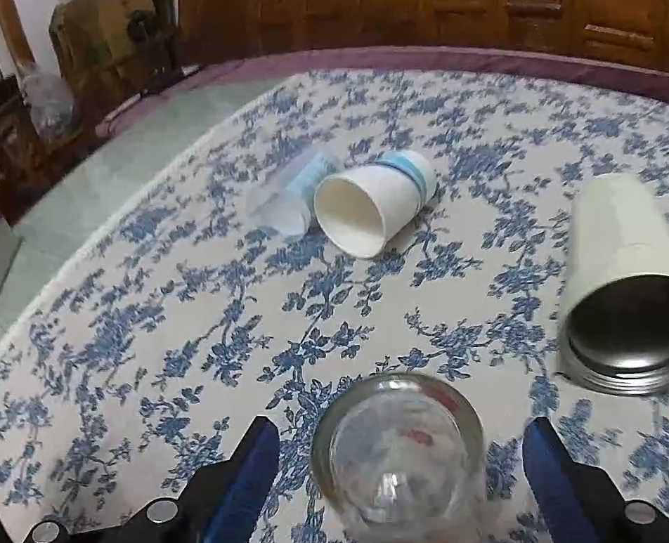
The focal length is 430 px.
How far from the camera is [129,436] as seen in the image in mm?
269

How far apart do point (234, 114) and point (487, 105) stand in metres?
0.411

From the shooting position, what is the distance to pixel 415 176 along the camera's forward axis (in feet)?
1.099

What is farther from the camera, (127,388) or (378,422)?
(127,388)

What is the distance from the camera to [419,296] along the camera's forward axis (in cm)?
29.9

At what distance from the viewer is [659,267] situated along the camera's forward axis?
157mm

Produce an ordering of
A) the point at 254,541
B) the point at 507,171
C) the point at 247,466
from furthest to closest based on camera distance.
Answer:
the point at 507,171, the point at 254,541, the point at 247,466

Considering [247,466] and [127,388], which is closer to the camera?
[247,466]

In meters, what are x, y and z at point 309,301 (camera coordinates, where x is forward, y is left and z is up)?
(0.323, 0.019, -0.022)

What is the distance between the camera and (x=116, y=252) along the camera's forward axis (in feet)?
1.499

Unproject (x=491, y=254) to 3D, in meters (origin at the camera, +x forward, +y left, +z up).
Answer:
(0.314, -0.118, 0.014)

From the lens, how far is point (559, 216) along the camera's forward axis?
33.0 centimetres

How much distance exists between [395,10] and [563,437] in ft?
4.533

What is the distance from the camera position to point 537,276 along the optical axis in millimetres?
286

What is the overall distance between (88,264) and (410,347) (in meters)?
0.397

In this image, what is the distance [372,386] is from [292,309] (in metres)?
0.190

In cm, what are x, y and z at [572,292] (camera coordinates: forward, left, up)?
(19.0, -11.6, -0.9)

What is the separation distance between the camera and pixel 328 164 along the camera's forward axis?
0.382 m

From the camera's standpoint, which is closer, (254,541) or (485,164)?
(254,541)

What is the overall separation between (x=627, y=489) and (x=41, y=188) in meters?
2.019

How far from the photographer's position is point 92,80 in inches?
59.45

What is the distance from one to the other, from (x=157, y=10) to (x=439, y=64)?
1516mm

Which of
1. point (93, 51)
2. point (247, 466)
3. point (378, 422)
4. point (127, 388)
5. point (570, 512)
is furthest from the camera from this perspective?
point (93, 51)
